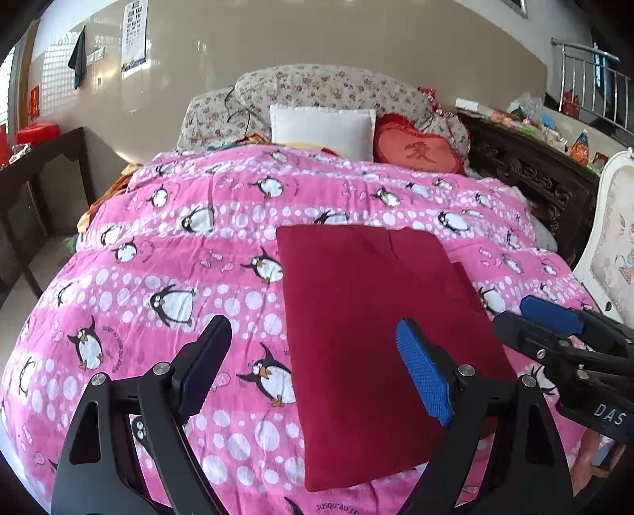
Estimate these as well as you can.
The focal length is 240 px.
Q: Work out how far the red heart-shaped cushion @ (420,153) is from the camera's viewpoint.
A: Looks like 83.4 cm.
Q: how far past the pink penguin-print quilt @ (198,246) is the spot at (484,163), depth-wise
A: Something like 75.1 cm.
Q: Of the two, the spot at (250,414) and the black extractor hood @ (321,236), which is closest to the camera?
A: No black extractor hood in view, so I can't say.
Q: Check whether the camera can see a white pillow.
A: yes
